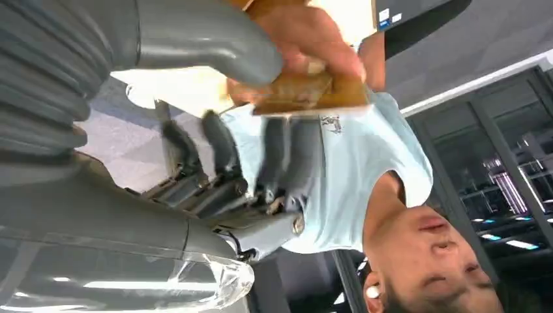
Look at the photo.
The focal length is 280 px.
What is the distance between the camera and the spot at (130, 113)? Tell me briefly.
Along the camera's viewing axis, the spot at (130, 113) is 1.75 metres out.
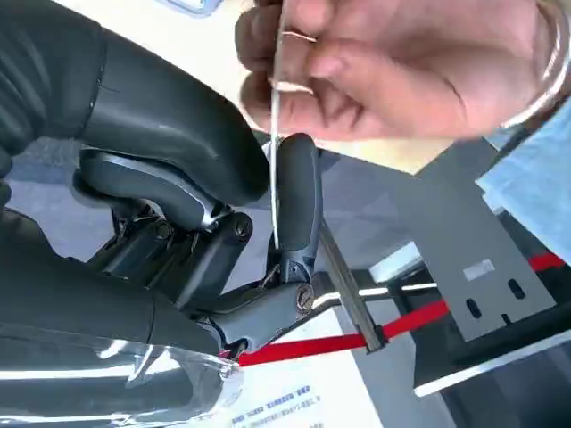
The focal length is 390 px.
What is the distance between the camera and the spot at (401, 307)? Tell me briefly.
Along the camera's viewing axis, the spot at (401, 307) is 3.61 metres out.
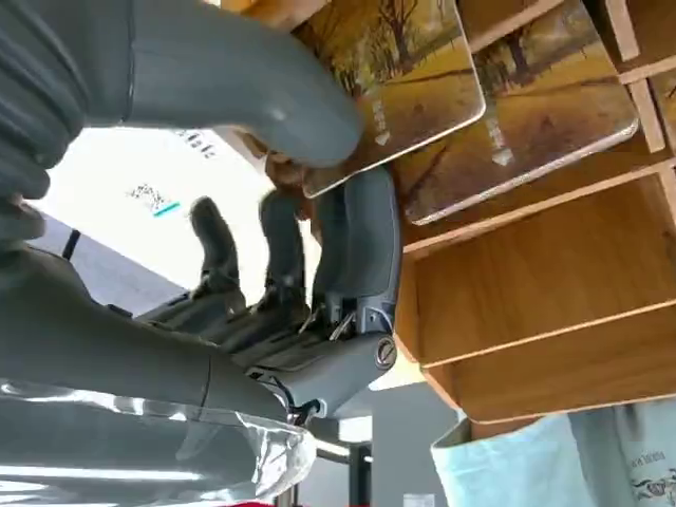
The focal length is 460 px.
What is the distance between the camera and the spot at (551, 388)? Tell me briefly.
Along the camera's viewing axis, the spot at (551, 388) is 0.18 metres out.
